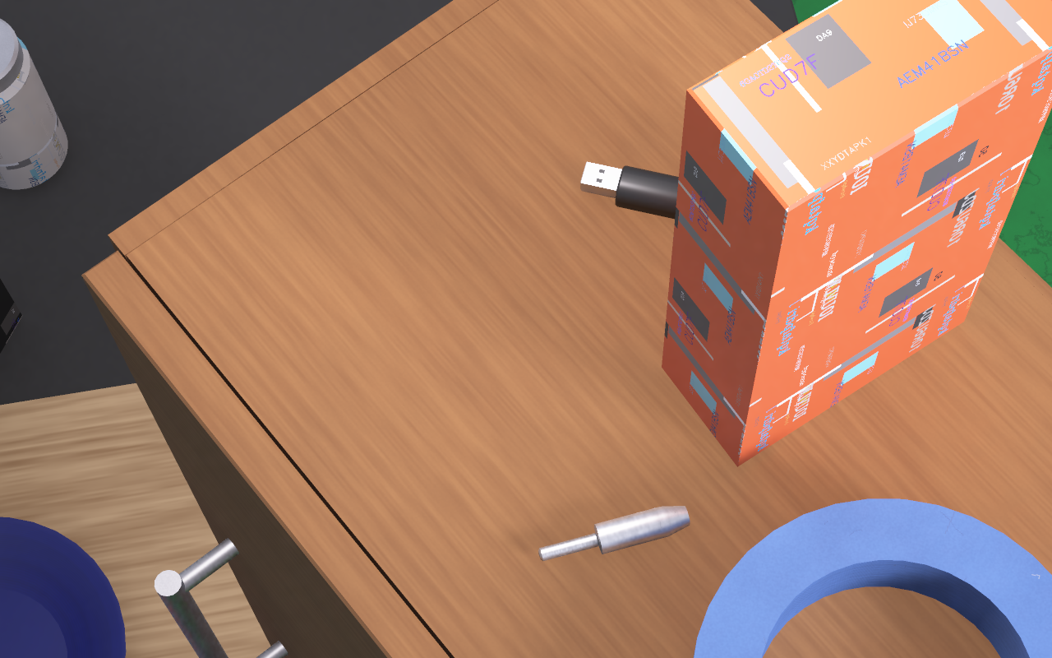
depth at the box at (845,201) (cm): 45.7
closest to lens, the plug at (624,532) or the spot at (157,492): plug at (624,532)
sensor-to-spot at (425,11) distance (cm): 131.3
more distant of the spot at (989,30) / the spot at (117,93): spot at (117,93)
